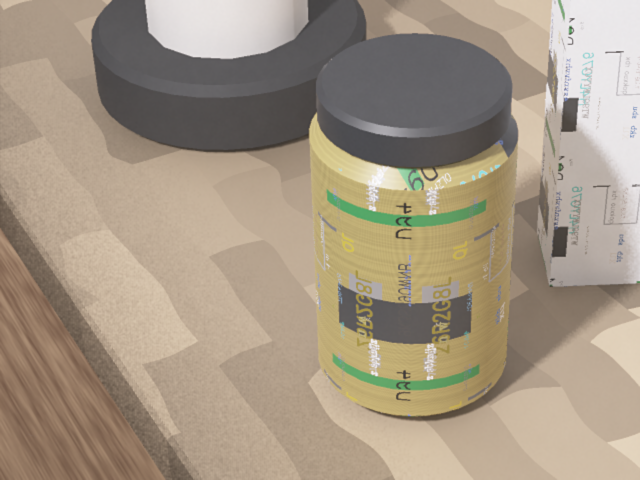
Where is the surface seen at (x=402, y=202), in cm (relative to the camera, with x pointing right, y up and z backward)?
(2.6, 1.2, -48.7)

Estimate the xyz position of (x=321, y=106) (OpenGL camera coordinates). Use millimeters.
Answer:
(0, 43, -494)

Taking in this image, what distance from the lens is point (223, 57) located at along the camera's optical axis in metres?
0.688

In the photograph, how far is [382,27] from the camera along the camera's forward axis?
77.8 centimetres

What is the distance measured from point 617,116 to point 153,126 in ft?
0.733

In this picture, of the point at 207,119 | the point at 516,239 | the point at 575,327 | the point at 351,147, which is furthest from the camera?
the point at 207,119

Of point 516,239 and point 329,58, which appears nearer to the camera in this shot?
point 516,239

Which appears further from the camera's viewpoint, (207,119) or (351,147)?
(207,119)

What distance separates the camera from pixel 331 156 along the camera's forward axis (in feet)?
1.631

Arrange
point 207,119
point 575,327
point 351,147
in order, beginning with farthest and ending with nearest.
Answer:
point 207,119 → point 575,327 → point 351,147

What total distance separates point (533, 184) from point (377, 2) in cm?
17.9

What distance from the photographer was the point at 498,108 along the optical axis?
48.6cm

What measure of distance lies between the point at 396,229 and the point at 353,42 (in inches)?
8.81

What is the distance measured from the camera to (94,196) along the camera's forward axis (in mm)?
666

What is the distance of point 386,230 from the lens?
0.495 m

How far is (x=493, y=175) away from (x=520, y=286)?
0.124 meters

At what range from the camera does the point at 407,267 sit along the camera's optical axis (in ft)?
1.649

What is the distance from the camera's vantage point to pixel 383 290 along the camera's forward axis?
51.1cm

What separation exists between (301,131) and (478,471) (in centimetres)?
21.7

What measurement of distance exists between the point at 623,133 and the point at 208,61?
206 millimetres

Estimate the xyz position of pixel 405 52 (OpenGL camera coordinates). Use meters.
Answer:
(0.028, 0.062, -0.513)

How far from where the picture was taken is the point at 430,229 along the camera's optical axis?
49.3cm
